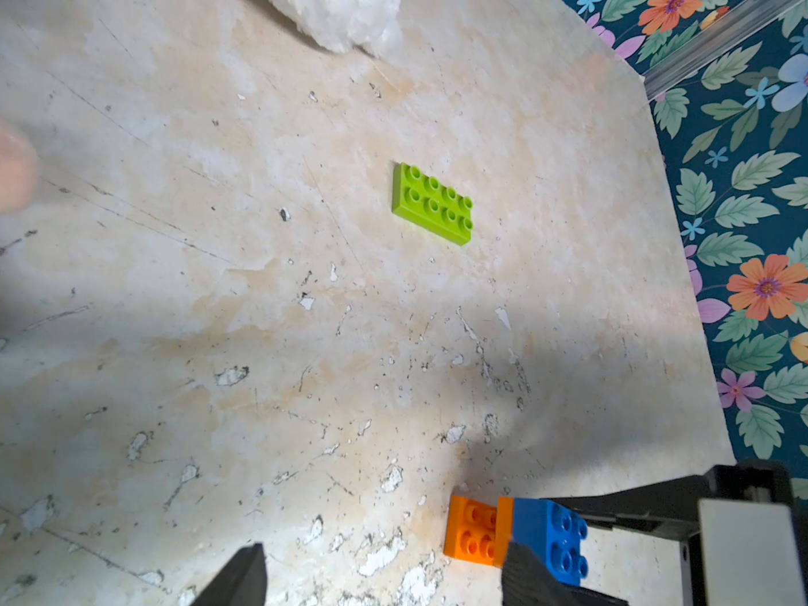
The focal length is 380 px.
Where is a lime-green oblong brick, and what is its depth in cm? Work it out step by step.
Pixel: (434, 202)
Edges: (392, 183), (474, 227)
Size in pixels = √((474 - 392)² + (227 - 183)²) = 93 px
Real size ≈ 6.7 cm
Distance from the camera = focal length · real size / size in pixels = 380 · 6.7 / 93 = 27.4 cm
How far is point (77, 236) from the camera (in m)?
0.152
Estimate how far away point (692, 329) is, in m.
0.538
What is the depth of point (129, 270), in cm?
16.1
